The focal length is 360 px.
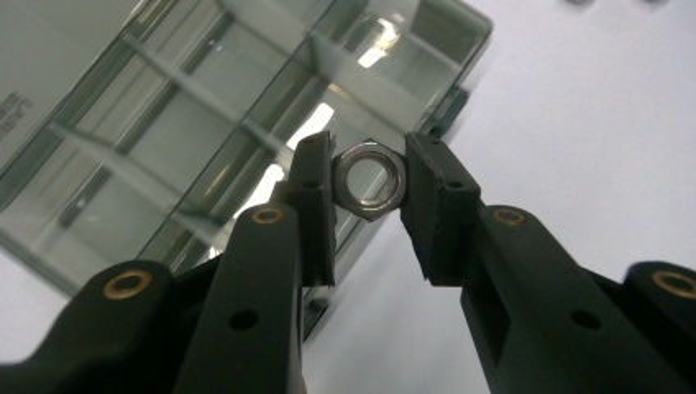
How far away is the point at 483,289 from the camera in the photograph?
0.079m

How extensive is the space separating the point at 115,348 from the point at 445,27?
0.179 m

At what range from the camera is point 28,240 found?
7.04 inches

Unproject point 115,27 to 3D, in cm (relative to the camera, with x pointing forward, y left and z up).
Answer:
(19.0, 12.5, 9.2)

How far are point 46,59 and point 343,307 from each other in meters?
0.197

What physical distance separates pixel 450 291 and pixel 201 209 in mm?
132

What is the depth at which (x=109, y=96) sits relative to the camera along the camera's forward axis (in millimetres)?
187

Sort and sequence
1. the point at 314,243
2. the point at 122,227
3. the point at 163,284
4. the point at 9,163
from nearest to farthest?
the point at 163,284 < the point at 314,243 < the point at 9,163 < the point at 122,227

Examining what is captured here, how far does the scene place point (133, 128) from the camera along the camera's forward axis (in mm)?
186

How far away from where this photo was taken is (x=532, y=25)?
7.84 inches

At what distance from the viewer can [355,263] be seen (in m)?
0.182

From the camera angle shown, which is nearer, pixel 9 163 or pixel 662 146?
pixel 9 163

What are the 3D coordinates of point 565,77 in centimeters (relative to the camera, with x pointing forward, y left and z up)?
(19.6, -12.1, 6.6)

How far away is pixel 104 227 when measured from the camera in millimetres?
180

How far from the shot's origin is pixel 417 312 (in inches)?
7.10

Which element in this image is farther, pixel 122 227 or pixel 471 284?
pixel 122 227

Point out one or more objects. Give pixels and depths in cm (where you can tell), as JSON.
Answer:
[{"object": "steel hex nut", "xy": [370, 178], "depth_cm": 18.8}, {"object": "clear compartment box", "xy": [204, 140]}]

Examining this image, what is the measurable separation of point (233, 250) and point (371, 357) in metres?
0.134
